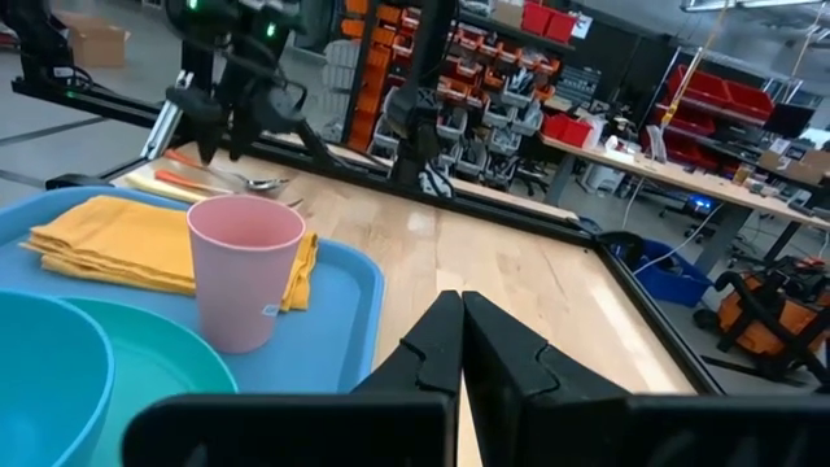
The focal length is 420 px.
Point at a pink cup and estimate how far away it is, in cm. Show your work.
Pixel: (247, 227)
Edge pixels: (242, 196), (260, 345)
Apparent size = √((260 − 242)² + (345 − 196)²) = 150 px
Physical size ≈ 12.1 cm
Distance from the camera = focal length × physical size ÷ apparent size = 420 × 12.1 ÷ 150 = 33.9 cm
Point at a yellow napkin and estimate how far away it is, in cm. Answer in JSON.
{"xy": [117, 241], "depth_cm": 38.9}
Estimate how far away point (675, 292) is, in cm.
261.0
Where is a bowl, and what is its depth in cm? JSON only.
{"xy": [56, 349], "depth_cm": 21.8}
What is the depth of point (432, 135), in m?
0.681
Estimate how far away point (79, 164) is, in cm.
213.0
